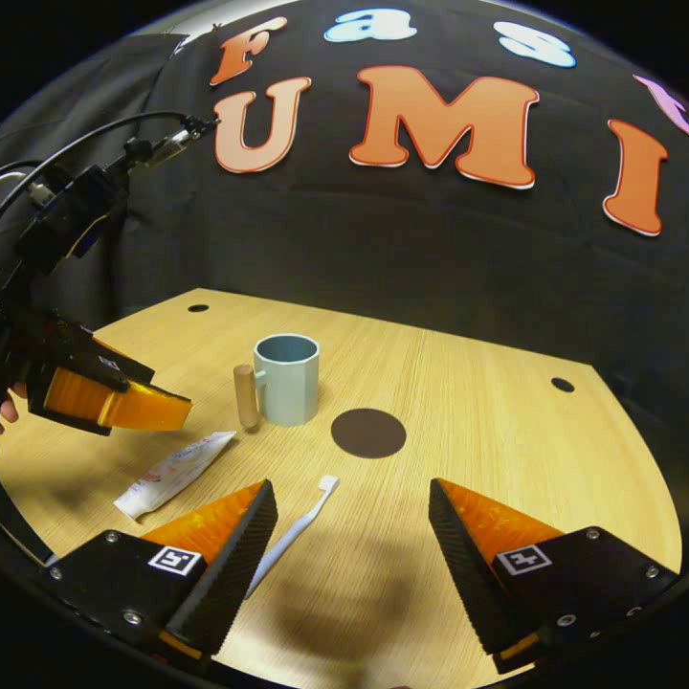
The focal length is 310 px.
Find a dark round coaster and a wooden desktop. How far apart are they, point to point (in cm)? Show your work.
Dark round coaster: pixel (367, 432), depth ~ 35.7 cm
Wooden desktop: pixel (501, 450), depth ~ 33.4 cm
Difference in the image plane ~ 17.1 cm
Depth difference = 35.7 - 33.4 = 2.3 cm
Straight-line distance = sqrt(difference in the image plane**2 + depth difference**2) = sqrt(17.1**2 + 2.3**2) = 17.3 cm
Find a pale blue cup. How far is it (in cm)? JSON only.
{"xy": [288, 378], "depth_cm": 32.0}
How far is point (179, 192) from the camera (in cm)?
71.8
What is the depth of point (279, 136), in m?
0.550
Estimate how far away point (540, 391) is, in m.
0.467
